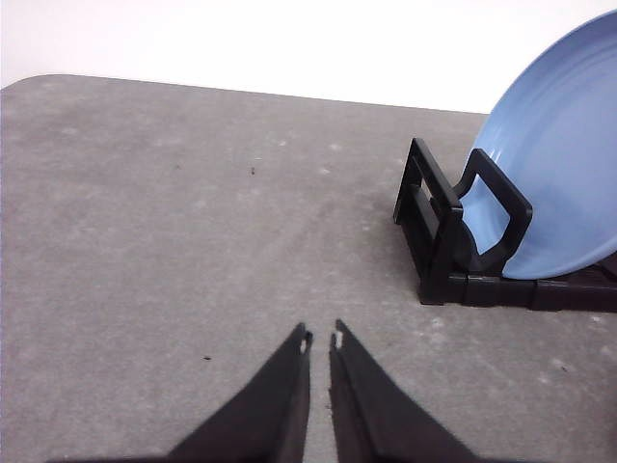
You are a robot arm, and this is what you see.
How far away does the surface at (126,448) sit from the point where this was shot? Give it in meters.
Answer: 0.205 meters.
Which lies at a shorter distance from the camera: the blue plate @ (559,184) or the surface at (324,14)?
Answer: The blue plate @ (559,184).
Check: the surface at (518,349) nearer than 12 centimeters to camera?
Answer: No.
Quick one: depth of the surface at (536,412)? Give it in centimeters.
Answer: 24.7 centimeters.
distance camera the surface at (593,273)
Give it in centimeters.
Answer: 33.4 centimeters.
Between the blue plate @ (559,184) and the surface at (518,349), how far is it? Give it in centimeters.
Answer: 13.1 centimeters.
